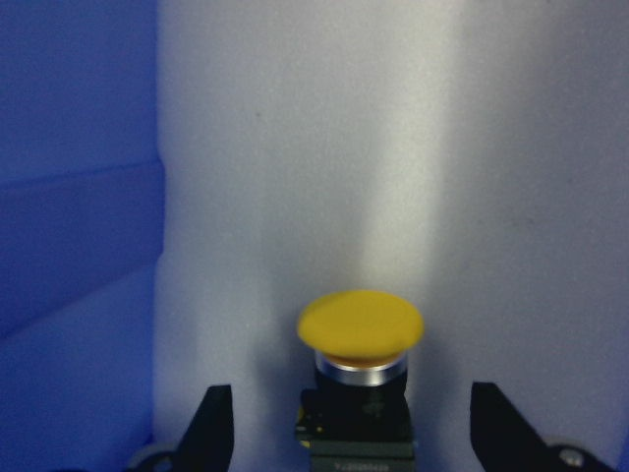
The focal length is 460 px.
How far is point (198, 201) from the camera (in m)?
0.16
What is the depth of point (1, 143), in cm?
8.8
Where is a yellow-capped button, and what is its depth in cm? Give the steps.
Location: (359, 326)
Edges: (298, 327), (423, 327)
Size in pixels = 423 - 298 = 125 px
Physical size ≈ 4.2 cm
Distance = focal length · physical size / size in pixels = 460 · 4.2 / 125 = 15.5 cm
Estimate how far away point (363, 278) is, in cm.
15.9
